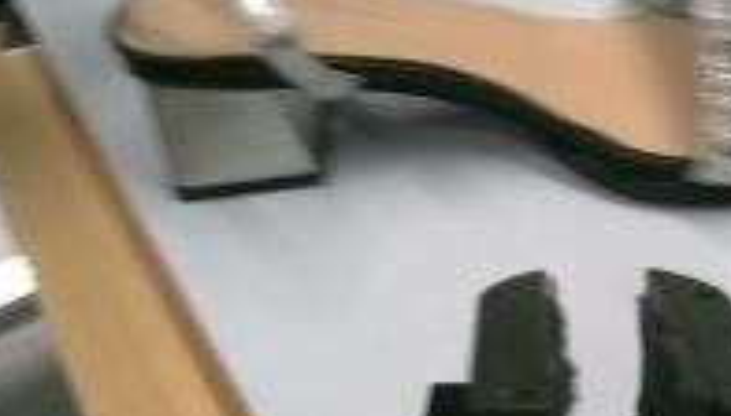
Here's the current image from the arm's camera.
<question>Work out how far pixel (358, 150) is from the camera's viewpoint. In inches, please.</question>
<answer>11.2in from the camera.</answer>
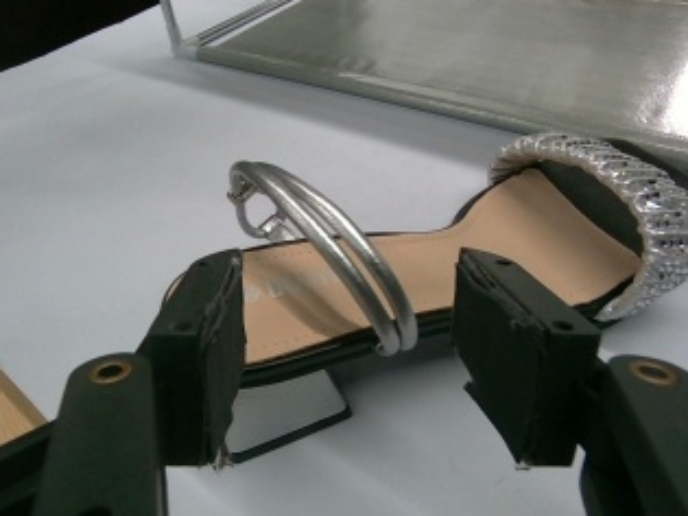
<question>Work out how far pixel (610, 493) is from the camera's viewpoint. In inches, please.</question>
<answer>2.6in from the camera.</answer>
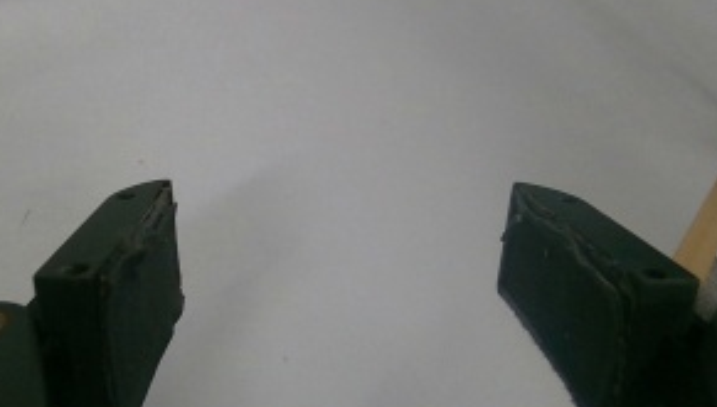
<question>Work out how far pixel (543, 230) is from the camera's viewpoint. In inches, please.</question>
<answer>3.7in from the camera.</answer>
